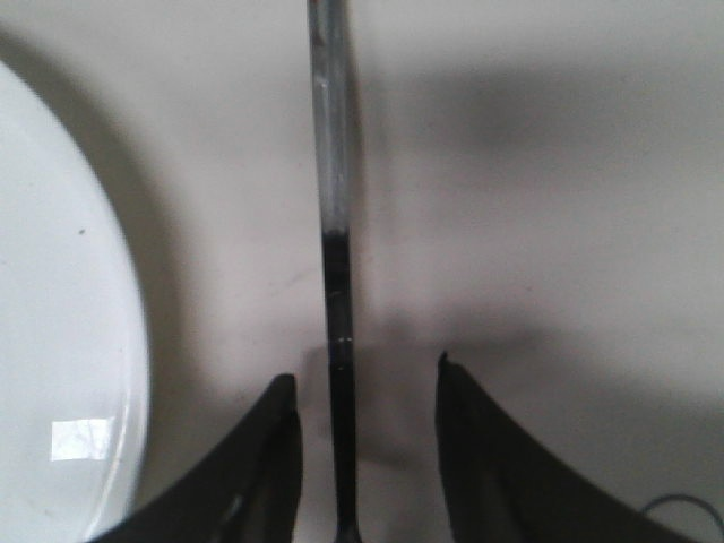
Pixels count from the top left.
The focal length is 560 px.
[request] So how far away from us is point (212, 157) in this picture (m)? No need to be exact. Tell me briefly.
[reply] Relative to the camera, point (212, 157) sits at a depth of 0.14 metres.
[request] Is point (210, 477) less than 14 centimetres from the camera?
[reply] Yep
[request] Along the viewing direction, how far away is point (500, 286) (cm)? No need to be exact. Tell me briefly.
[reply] Point (500, 286) lies at roughly 13 centimetres from the camera.
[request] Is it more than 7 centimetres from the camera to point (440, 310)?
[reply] Yep
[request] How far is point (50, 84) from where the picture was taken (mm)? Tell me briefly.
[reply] Seen from the camera, point (50, 84) lies at a depth of 142 millimetres.
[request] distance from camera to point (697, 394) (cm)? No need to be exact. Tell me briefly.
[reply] The depth of point (697, 394) is 13 centimetres.
